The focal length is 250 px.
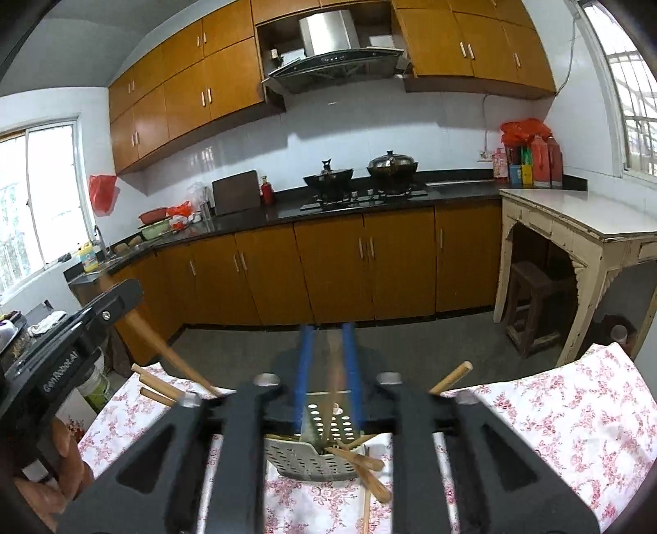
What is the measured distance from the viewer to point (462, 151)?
1.519m

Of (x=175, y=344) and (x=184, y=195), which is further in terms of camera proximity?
(x=184, y=195)

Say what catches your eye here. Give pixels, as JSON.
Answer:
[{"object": "floral tablecloth", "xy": [534, 411]}]

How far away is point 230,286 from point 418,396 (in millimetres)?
1661

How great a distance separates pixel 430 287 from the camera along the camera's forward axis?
54.78 inches

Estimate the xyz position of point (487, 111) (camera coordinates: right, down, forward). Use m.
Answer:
(1.187, -1.161, 1.348)

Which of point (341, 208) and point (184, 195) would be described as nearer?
point (341, 208)

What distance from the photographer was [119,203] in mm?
1696

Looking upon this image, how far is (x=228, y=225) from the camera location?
4.893ft

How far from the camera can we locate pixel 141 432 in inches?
12.61

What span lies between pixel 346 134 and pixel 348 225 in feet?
2.569

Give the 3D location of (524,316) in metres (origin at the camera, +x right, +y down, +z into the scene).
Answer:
(1.167, 0.296, 1.149)

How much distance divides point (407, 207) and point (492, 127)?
1.124 meters

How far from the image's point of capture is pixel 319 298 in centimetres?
152.6

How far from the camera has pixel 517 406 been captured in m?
0.284

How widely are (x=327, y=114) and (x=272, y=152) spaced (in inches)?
19.78

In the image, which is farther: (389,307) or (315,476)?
(389,307)

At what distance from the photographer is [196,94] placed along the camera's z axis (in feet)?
4.181
